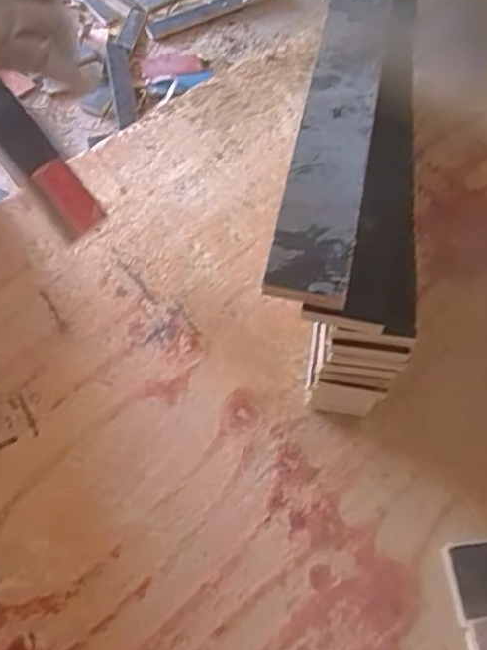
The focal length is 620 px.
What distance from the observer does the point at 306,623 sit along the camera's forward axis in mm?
458

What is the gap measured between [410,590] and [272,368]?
180 mm

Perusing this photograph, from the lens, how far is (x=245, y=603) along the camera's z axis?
463mm

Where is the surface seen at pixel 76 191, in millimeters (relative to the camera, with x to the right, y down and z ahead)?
(-144, -116, 519)

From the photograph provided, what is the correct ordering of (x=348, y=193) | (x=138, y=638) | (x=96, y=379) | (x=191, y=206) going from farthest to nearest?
(x=191, y=206) > (x=96, y=379) > (x=138, y=638) > (x=348, y=193)

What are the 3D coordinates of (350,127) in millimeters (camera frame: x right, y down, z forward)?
(71, -131, 390)

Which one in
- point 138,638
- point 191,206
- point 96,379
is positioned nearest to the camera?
point 138,638

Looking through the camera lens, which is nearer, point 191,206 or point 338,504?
point 338,504

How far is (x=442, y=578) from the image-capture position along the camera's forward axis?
45.6 cm

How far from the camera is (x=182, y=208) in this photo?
0.59 metres

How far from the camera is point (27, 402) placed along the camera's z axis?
0.52 metres

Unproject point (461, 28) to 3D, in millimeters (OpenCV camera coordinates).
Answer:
(270, -365, 705)

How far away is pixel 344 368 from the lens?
0.41 m

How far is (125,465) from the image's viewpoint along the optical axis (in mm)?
497

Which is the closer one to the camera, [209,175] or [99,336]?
[99,336]

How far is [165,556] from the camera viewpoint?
0.47 metres

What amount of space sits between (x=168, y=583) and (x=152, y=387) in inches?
5.44

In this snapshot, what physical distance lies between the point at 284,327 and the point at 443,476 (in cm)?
16.5

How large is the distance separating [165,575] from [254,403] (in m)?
0.13

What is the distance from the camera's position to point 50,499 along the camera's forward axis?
0.49m

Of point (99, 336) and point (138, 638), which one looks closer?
point (138, 638)

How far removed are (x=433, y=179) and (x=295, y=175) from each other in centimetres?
27.3

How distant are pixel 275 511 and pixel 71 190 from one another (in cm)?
30.3
